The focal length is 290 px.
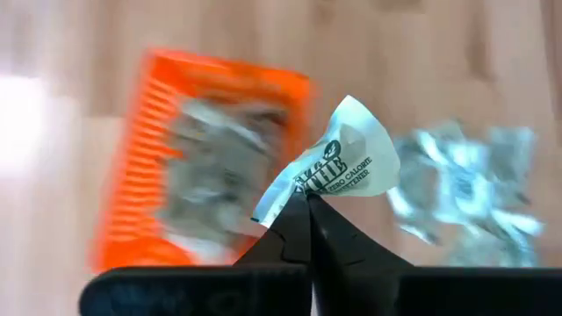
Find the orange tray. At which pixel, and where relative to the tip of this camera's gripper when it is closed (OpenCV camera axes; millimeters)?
(141,176), offset (-110, -8, 91)

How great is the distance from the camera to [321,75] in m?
0.23

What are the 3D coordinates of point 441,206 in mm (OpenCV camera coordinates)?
(115, 33, 205)

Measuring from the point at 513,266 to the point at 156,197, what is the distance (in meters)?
0.27

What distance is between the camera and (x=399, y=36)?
0.725 ft

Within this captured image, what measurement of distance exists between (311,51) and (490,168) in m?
0.16

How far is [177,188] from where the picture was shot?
8.34 inches

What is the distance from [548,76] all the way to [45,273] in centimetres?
42.9

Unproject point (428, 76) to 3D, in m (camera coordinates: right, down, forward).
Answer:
(0.112, -0.064, 0.216)

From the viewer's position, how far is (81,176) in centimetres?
24.3

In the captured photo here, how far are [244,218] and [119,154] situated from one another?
0.13 metres

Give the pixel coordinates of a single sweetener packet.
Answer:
(338, 162)

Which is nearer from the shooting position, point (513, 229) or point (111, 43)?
point (513, 229)

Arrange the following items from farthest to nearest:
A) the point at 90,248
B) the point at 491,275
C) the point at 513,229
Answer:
the point at 90,248 → the point at 513,229 → the point at 491,275

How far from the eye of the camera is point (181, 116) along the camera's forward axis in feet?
0.71

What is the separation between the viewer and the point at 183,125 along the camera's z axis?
21.4 centimetres

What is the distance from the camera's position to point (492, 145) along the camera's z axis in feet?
0.66

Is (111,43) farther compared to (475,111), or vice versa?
(111,43)

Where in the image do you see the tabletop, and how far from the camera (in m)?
[439, 61], 0.216 m

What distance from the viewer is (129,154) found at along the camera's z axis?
7.46 inches
